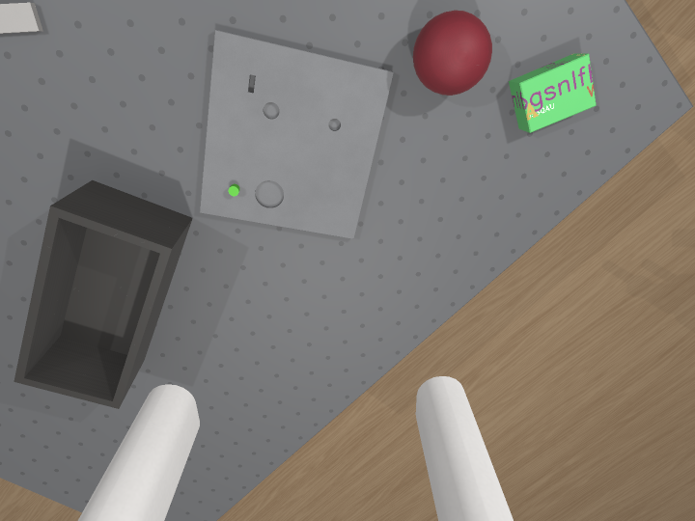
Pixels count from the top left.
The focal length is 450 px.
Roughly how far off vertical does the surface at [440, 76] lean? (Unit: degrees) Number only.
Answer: 47
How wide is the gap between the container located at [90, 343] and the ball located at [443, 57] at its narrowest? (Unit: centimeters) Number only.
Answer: 22.1
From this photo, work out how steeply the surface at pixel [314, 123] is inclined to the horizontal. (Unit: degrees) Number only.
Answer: 0
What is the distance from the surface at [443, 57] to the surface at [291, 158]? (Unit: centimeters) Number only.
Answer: 14.2
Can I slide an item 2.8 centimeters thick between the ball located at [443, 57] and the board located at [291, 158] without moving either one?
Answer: No
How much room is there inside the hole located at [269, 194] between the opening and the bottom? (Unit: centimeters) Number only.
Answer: 0.4
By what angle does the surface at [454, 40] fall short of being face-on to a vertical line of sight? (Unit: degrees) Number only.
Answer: 24
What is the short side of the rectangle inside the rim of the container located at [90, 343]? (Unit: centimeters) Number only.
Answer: 7.2
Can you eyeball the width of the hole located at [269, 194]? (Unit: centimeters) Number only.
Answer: 2.5
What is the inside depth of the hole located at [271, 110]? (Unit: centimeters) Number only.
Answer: 0.4
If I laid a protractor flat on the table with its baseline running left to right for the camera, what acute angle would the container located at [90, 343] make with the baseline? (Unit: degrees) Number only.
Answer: 65
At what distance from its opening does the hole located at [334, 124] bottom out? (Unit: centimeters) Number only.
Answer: 0.4
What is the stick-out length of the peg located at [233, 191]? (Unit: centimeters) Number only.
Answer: 0.7
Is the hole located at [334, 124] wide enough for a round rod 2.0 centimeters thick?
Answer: No
